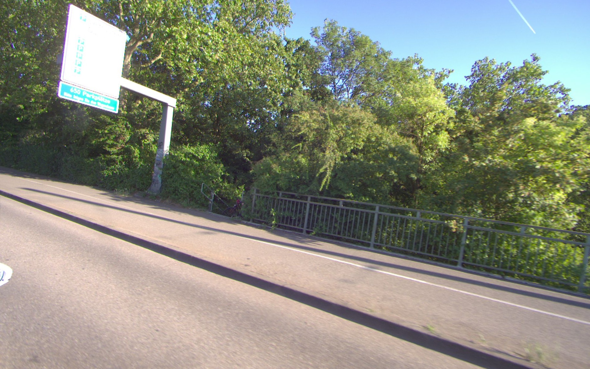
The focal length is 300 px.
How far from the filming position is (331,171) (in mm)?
9006

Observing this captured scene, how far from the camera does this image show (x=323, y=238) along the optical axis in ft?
30.1

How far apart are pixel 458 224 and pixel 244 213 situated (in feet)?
22.2

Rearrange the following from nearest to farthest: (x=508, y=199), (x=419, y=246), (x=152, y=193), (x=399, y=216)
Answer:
(x=508, y=199)
(x=419, y=246)
(x=399, y=216)
(x=152, y=193)

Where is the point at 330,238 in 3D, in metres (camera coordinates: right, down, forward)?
(1.07, 1.35, 9.38)

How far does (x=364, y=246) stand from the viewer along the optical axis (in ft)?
29.7

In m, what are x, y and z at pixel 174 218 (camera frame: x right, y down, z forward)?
(-3.87, 0.78, 9.64)

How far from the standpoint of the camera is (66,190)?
13.3 m

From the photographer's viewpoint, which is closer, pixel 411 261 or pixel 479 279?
pixel 479 279

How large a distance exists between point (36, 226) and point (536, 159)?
11675 millimetres

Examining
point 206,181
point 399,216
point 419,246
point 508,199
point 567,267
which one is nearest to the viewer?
point 567,267

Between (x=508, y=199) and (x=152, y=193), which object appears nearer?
(x=508, y=199)

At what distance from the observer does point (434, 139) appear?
1166 cm

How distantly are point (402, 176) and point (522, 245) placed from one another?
10.6 ft

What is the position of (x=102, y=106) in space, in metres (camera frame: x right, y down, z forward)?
(-7.31, -3.12, 11.43)

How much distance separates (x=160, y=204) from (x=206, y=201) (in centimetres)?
182

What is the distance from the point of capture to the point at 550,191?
8.04 metres

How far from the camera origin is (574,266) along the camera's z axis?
611 cm

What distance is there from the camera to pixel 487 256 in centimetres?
711

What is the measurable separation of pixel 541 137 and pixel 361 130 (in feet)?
15.4

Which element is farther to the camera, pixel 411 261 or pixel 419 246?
pixel 419 246

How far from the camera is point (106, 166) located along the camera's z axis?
15.1m

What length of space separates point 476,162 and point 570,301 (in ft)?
11.7
